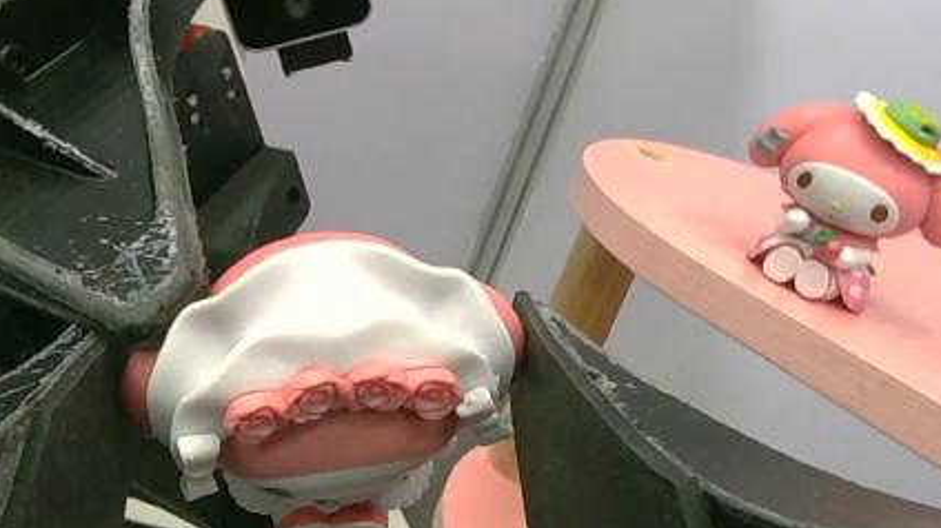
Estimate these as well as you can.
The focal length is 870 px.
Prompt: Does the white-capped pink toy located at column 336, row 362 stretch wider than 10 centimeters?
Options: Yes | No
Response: No

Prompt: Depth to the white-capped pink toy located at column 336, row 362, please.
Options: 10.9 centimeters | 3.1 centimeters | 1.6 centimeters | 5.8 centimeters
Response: 10.9 centimeters

